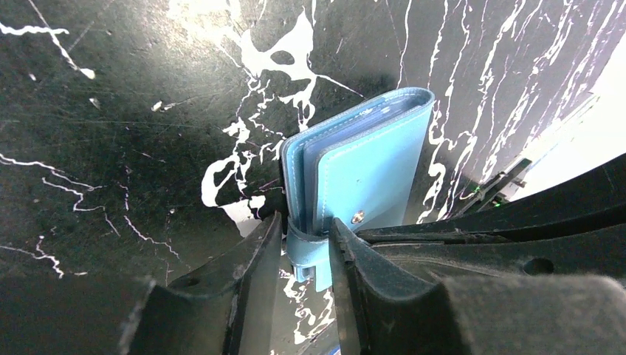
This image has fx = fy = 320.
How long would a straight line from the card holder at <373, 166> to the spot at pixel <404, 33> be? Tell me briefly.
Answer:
2.3 in or so.
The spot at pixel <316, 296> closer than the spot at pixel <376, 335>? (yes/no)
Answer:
No
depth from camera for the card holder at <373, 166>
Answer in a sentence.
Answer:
It's roughly 5.6 in from the lens.
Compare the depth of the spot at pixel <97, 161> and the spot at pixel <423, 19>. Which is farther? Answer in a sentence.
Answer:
The more distant is the spot at pixel <423, 19>.
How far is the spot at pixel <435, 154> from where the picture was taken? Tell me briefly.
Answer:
Close to 9.0 in.
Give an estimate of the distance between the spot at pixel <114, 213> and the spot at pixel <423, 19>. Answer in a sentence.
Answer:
The distance is about 5.7 in.
